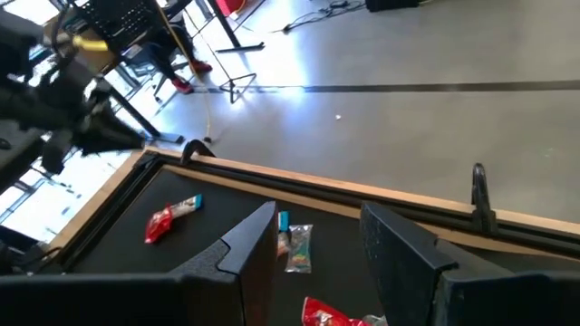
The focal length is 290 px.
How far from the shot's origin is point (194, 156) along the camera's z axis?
69.7cm

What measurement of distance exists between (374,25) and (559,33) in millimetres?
1284

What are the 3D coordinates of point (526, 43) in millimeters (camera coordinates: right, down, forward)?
(1384, -711, 1732)

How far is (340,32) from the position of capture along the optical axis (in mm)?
2700

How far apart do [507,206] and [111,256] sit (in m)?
1.371

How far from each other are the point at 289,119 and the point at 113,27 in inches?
52.64

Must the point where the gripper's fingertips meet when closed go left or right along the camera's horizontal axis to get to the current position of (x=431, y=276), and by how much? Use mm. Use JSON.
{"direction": "right", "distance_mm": 18}

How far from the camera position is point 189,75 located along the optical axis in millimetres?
3289

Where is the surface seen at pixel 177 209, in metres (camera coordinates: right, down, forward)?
(-0.242, 0.096, 0.596)

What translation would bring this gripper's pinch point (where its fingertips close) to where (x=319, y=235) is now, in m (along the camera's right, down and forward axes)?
(0.026, 0.093, 0.338)

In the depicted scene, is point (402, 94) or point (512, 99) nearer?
point (512, 99)

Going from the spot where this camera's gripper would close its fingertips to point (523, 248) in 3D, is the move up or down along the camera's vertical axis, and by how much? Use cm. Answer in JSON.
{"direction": "down", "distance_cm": 7.9}

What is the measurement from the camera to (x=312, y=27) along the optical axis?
9.808 ft

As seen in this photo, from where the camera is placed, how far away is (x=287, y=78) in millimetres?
2524

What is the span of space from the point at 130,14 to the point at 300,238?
2.249 meters

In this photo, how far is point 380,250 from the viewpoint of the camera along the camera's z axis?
8.6cm

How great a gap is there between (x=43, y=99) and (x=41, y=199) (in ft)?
10.453

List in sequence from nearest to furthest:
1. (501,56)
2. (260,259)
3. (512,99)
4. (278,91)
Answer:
(260,259)
(512,99)
(501,56)
(278,91)

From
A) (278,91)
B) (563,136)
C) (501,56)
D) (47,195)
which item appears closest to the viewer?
(563,136)

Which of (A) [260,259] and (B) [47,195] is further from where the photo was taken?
(B) [47,195]

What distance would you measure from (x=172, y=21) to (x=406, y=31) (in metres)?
1.952

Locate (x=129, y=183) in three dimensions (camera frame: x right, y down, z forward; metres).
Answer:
(-0.419, 0.052, 0.731)

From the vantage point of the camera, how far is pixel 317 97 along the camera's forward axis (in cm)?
218.6

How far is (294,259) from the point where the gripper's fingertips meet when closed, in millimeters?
341

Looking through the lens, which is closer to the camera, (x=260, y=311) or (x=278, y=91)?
(x=260, y=311)

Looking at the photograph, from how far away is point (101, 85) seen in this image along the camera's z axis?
0.448m

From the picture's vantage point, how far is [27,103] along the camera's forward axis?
1.194 feet
